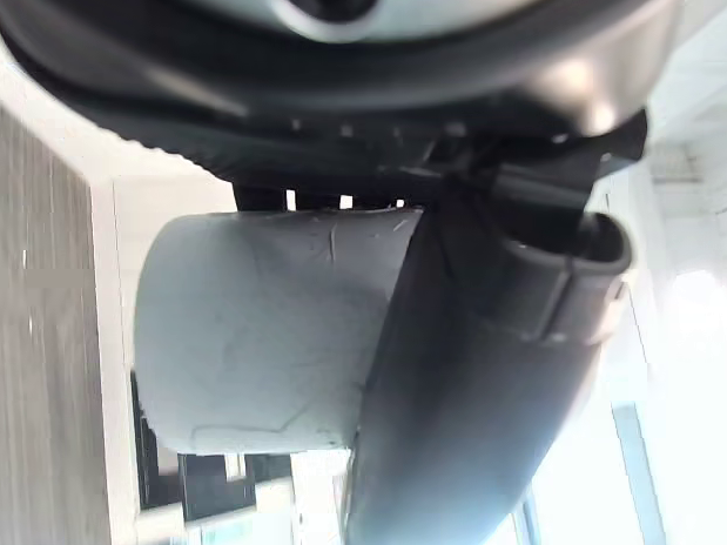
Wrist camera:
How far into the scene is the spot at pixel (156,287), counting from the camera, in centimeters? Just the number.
9.6
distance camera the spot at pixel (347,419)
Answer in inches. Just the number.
3.3
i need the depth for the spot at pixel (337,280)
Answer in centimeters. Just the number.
8.8
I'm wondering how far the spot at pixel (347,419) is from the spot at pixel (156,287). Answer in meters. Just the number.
0.060
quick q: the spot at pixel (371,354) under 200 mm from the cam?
Yes.
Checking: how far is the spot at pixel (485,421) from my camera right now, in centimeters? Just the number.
6.1
